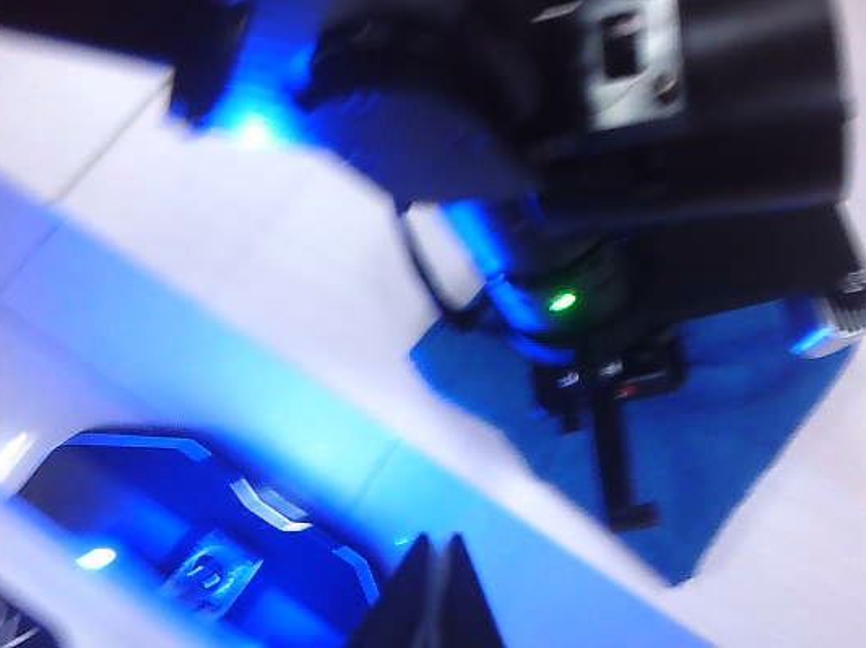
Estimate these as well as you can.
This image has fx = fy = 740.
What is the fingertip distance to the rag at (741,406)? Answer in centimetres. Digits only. 27.9
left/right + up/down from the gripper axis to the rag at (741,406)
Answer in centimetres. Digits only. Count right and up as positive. 11.5, -16.0
